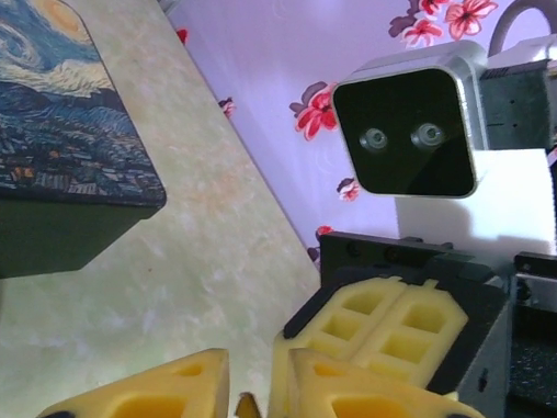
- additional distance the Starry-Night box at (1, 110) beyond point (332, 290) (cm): 6
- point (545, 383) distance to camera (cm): 13
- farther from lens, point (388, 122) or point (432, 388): point (388, 122)
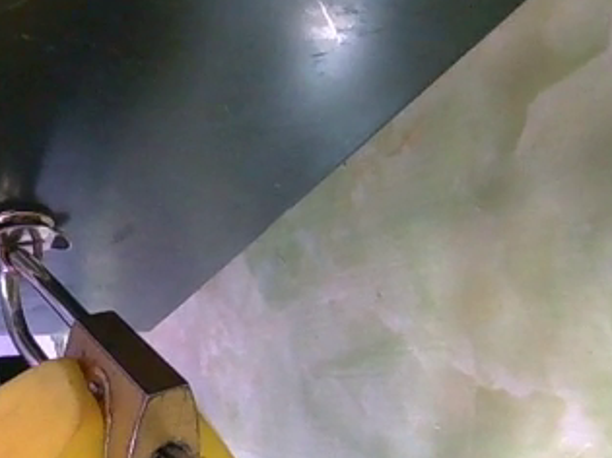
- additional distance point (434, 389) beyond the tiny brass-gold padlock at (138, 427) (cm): 7
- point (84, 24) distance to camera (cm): 9
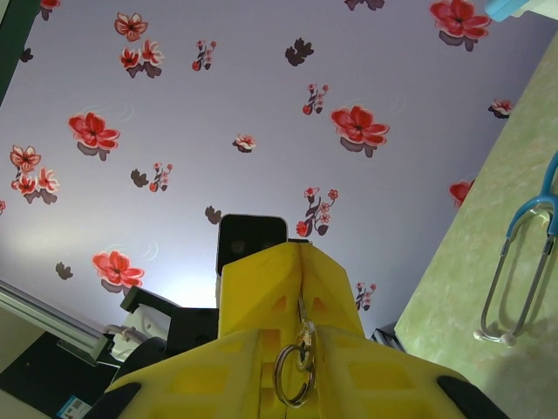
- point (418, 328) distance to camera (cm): 54
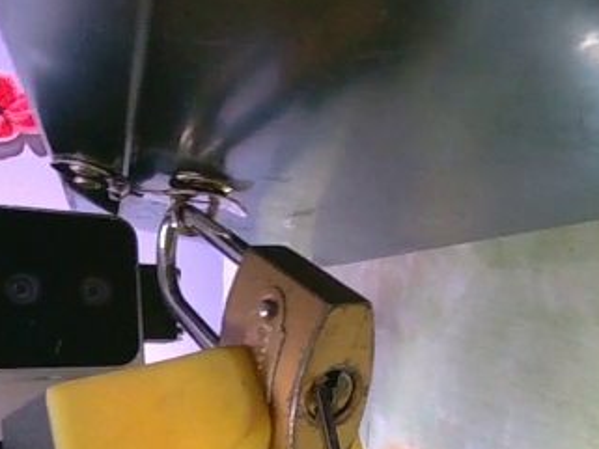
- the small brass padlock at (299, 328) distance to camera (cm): 10
